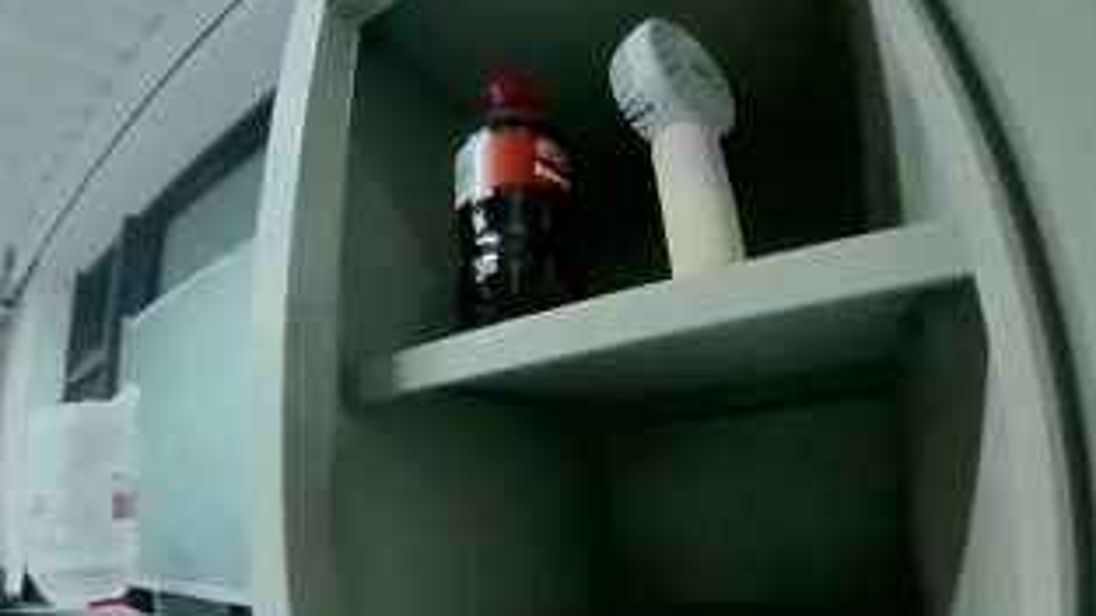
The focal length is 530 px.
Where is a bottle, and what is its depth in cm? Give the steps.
Position in the image: (509, 176)
Endpoints: (456, 202), (571, 198)
Apparent size = sqrt((571 - 456)**2 + (202 - 198)**2) = 115 px
Real size ~ 5.7 cm
Depth = focal length * real size / apparent size = 530 * 5.7 / 115 = 26.3 cm
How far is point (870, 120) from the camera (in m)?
0.28
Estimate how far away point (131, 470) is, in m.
1.00
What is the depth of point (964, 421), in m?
0.20
